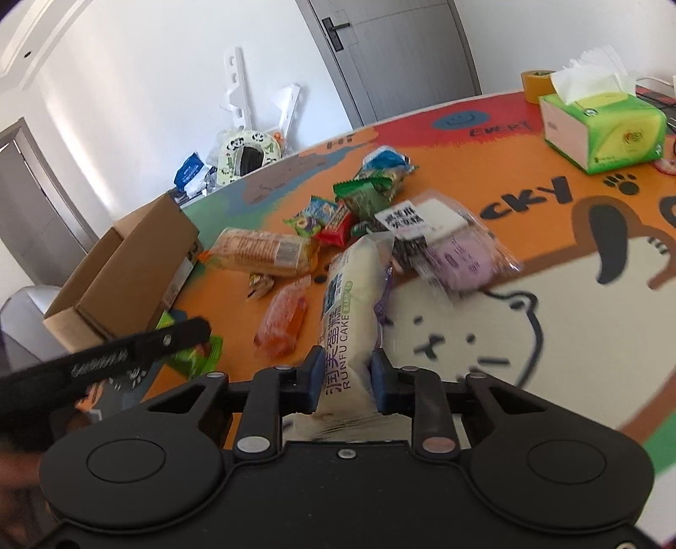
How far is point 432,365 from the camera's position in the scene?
0.171 meters

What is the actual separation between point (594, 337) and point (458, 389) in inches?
4.60

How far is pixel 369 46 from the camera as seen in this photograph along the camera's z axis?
1465 mm

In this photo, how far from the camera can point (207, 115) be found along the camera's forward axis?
5.659 feet

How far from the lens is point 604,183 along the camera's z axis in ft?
0.698

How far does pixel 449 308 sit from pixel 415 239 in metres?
0.054

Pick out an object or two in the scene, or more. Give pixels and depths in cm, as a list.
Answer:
- small orange packet (283, 318): 21.6 cm

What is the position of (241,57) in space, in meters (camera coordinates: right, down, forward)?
(-0.632, -1.329, 1.478)

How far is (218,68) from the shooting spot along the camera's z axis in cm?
151.7

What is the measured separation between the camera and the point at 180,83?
1553 millimetres

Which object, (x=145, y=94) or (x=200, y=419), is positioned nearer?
(x=200, y=419)

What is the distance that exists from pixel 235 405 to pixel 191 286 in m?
0.308

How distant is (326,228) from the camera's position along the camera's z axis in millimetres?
283

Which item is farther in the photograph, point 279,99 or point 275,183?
point 279,99

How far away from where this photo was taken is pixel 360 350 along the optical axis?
124mm

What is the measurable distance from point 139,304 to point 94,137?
255.6cm

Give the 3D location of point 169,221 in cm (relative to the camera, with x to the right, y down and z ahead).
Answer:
(-21.6, -7.0, 33.8)
